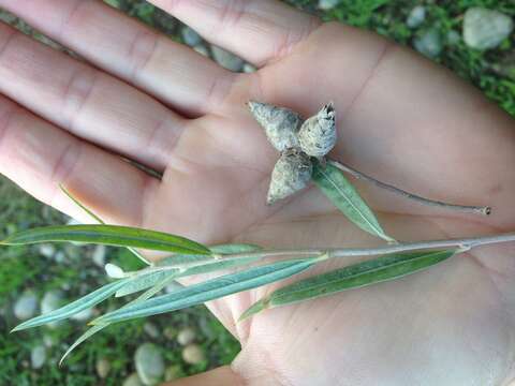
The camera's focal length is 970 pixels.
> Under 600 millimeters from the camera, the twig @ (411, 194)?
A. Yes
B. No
A
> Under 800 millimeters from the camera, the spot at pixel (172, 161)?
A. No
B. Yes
B
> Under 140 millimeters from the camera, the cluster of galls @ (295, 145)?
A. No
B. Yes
A
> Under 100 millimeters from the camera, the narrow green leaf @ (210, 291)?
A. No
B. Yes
A
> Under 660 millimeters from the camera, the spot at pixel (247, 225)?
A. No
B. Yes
B
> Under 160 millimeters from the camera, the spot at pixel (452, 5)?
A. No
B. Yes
A
